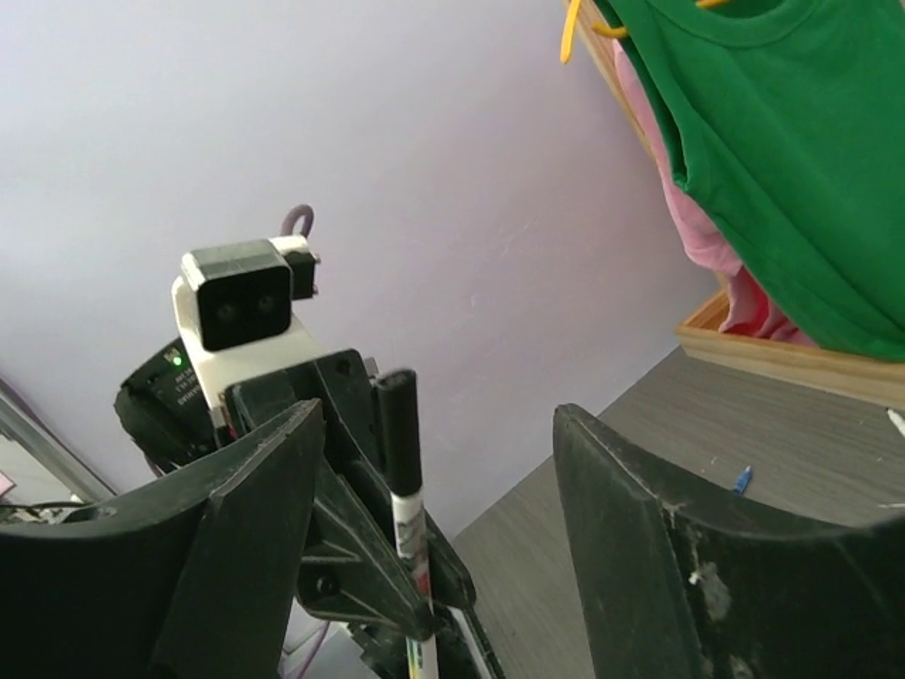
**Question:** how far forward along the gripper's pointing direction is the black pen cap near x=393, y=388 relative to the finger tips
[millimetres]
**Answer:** 15

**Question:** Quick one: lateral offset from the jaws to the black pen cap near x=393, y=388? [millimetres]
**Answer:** left by 13

